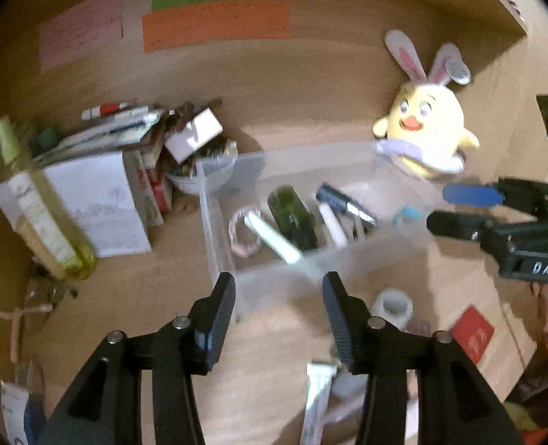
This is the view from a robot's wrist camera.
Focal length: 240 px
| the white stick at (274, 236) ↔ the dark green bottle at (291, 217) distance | 2.7 centimetres. |
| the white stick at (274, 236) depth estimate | 24.6 centimetres. |
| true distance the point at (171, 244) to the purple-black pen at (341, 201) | 21.6 centimetres. |
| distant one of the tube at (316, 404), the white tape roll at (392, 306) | The white tape roll. |
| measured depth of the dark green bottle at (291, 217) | 24.7 centimetres. |
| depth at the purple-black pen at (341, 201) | 28.1 centimetres. |
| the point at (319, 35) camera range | 27.3 centimetres. |
